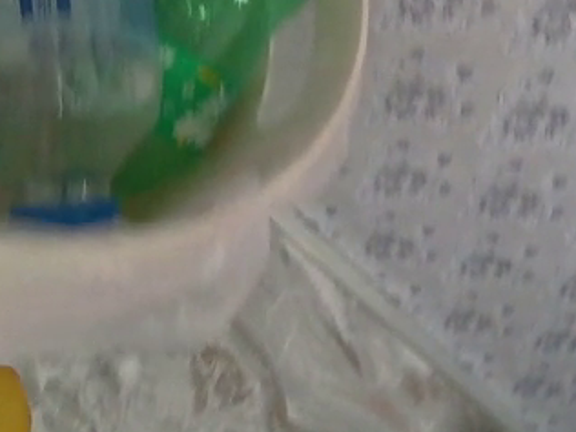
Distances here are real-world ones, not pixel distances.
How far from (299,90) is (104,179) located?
8.5 cm

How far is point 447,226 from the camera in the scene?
59.4 centimetres

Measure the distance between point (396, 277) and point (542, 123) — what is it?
238mm

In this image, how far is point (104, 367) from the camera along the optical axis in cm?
48.6

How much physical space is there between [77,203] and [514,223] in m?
0.42

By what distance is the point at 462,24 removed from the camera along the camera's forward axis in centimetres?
44.6

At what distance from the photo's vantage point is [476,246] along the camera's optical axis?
59.8 centimetres

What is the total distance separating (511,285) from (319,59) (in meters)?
0.41

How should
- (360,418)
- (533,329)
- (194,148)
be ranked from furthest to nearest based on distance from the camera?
(533,329) → (360,418) → (194,148)

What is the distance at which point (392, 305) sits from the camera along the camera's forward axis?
2.224ft

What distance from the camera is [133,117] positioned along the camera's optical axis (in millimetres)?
223

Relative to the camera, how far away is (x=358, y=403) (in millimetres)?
610

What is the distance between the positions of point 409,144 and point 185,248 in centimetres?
38.2

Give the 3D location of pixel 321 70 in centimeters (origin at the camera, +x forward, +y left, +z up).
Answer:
(26.6, -1.3, 5.5)

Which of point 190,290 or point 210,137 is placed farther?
point 210,137

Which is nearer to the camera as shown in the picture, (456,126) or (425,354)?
(456,126)

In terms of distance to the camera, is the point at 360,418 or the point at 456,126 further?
the point at 360,418

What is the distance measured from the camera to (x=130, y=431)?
485mm

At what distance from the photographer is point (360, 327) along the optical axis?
25.09 inches

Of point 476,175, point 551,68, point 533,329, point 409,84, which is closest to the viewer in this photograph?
point 551,68

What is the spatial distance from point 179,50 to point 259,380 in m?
0.35

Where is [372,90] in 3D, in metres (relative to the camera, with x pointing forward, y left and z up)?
(0.515, -0.062, 0.092)

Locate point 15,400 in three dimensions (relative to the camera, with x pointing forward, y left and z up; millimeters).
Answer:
(100, 35, -24)
